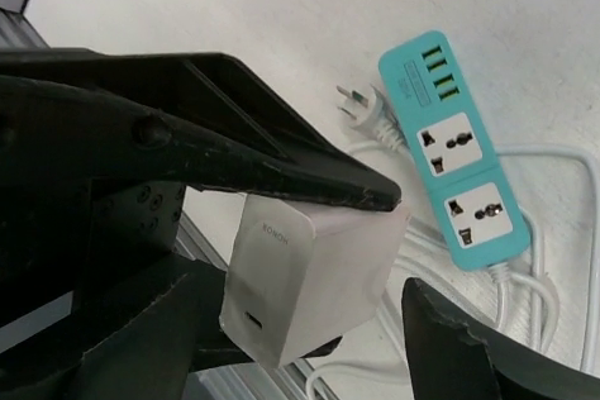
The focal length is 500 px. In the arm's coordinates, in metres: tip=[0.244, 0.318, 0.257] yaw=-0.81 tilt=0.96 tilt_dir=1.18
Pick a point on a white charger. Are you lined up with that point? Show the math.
White charger: at (310, 265)
Where the gripper would land if it went straight down: (299, 289)
Offset right in the image ≈ 0.007 m
Offset up in the image ≈ 0.009 m
Image right, in the arm's axes = (cos(yaw), sin(yaw)) = (cos(-0.81), sin(-0.81)) = (0.689, -0.724)
Image up, in the arm's axes = (-sin(yaw), cos(yaw)) = (0.724, 0.689)
Move = offset right × image right + offset up × image up = 0.007 × (0.689, -0.724) + 0.009 × (0.724, 0.689) = (0.011, 0.001) m
New position = tip + move = (0.244, 0.318) + (0.011, 0.001) = (0.255, 0.319) m
Distance to move = √(0.011² + 0.001²) = 0.011 m
Lined up (within 0.02 m)? 0.011 < 0.02, so yes
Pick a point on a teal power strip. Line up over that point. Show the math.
Teal power strip: at (479, 217)
Where the gripper would land if it went straight down: (299, 289)
Offset right in the image ≈ 0.011 m
Offset up in the image ≈ 0.021 m
Image right, in the arm's axes = (cos(yaw), sin(yaw)) = (cos(-0.81), sin(-0.81)) = (0.689, -0.724)
Image up, in the arm's axes = (-sin(yaw), cos(yaw)) = (0.724, 0.689)
Move = offset right × image right + offset up × image up = 0.011 × (0.689, -0.724) + 0.021 × (0.724, 0.689) = (0.023, 0.007) m
New position = tip + move = (0.244, 0.318) + (0.023, 0.007) = (0.267, 0.325) m
Distance to move = √(0.023² + 0.007²) = 0.024 m
Lined up to begin with (within 0.02 m)? 0.024 ≥ 0.02, so no
